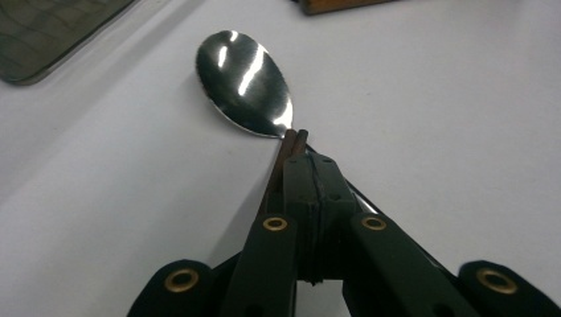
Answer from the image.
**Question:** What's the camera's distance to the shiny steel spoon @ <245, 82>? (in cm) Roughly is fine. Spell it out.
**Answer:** twelve centimetres

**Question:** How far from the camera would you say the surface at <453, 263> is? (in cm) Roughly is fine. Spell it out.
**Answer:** eleven centimetres

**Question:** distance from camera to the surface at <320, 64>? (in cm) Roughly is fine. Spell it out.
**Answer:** fifteen centimetres

